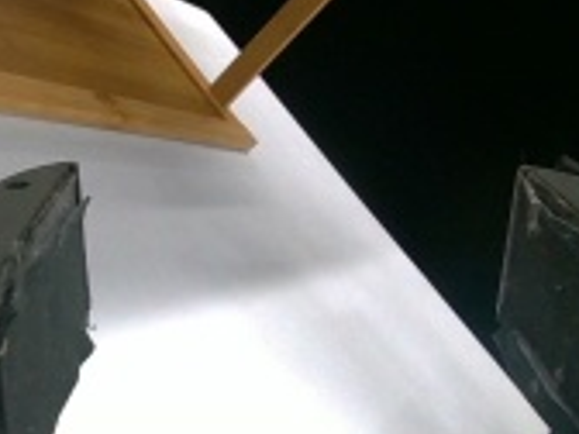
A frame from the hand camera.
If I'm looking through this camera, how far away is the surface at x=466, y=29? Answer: ~1.3 m
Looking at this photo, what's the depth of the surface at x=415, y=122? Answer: ~1.4 m
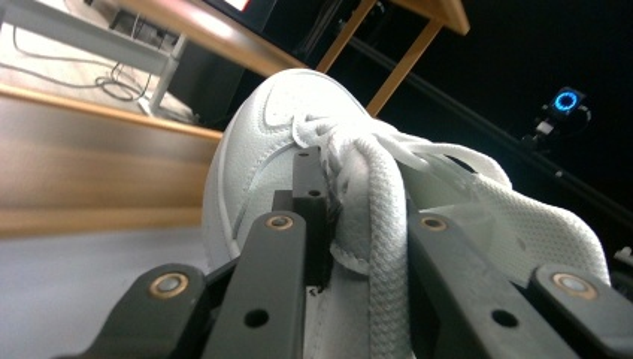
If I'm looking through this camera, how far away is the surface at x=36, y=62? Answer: ~1.7 m
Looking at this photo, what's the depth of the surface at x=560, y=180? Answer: ~1.1 m
